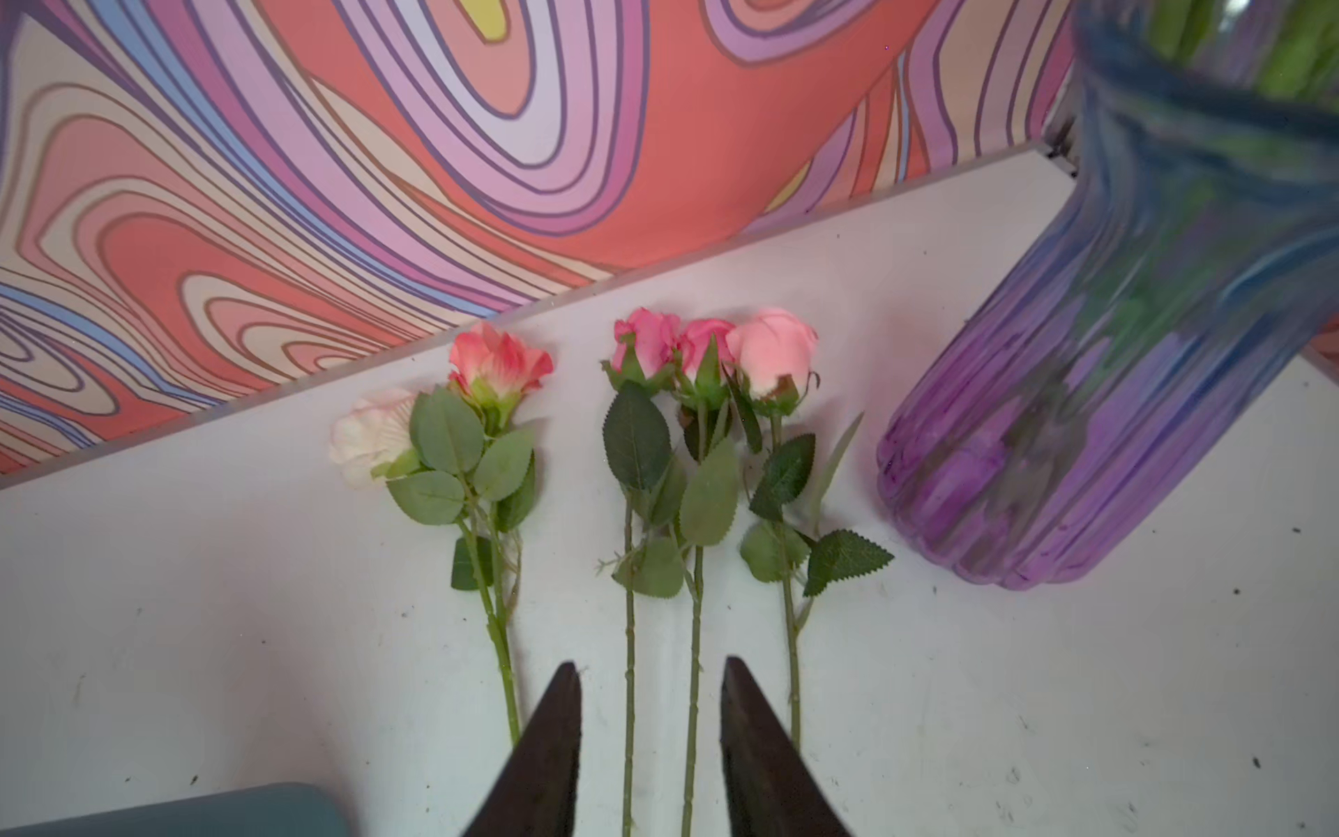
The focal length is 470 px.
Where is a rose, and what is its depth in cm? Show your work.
Pixel: (369, 437)
Edge pixels: (353, 405), (397, 458)
Size in the image = sqrt((397 - 353)**2 + (458 - 405)**2) = 69 px
True size ~ 4.7 cm
Depth = focal length * true size / size in the image = 470 * 4.7 / 69 = 32.0 cm
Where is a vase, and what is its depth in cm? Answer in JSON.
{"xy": [1174, 286], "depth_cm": 11.6}
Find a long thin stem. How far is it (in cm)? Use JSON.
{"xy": [630, 713], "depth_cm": 24.6}
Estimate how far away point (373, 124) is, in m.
0.329
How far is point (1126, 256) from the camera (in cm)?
12.0
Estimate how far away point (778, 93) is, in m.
0.360
